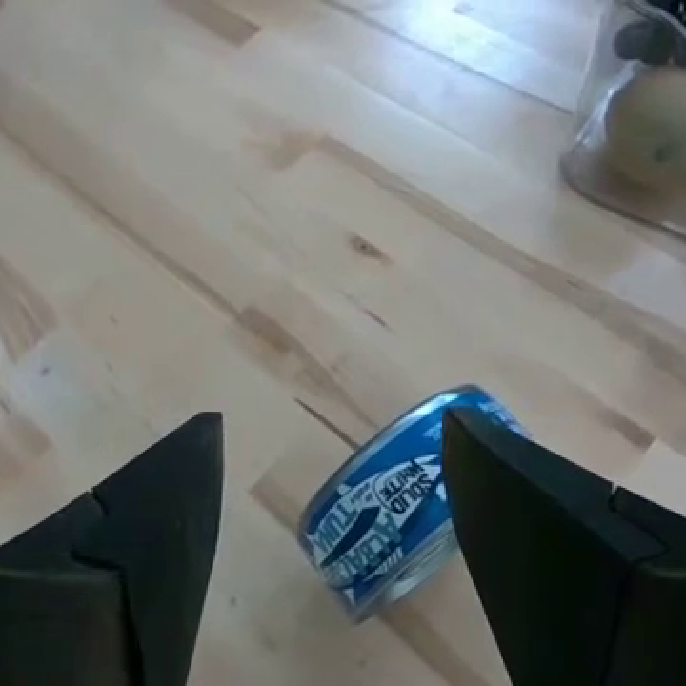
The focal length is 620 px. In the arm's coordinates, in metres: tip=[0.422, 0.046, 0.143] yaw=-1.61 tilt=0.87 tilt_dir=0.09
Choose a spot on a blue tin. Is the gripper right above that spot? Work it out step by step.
Blue tin: at (376, 532)
Where the gripper would land: (362, 531)
Gap right in the picture ≈ 0.004 m
Gap up in the picture ≈ 0.000 m
Picture right, in the arm's axes = (cos(yaw), sin(yaw)) = (cos(-1.61), sin(-1.61)) = (-0.039, -0.999)
Picture up, in the arm's axes = (-sin(yaw), cos(yaw)) = (0.999, -0.039)
Move = gap right × picture right + gap up × picture up = 0.004 × (-0.039, -0.999) + 0.000 × (0.999, -0.039) = (0.000, -0.004) m
New position = tip + move = (0.422, 0.046) + (0.000, -0.004) = (0.422, 0.042) m
Length of the move = √(0.000² + (-0.004)²) = 0.004 m
Lined up (within 0.02 m)? 0.004 < 0.02, so yes
